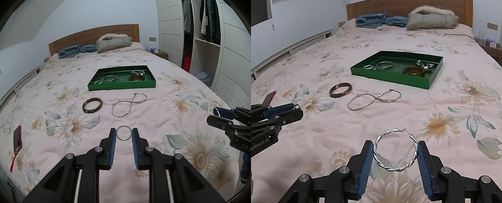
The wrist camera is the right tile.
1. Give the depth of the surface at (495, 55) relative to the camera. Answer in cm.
Estimated at 108.5 cm.
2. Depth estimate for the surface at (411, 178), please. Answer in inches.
Roughly 7.2 in from the viewpoint.
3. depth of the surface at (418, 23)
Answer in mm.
Looks like 1205 mm.
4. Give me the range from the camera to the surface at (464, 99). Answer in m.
Maybe 0.301 m.
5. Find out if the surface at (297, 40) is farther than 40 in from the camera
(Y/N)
Y.
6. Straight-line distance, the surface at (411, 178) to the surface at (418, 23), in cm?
Estimated: 142.8 cm.
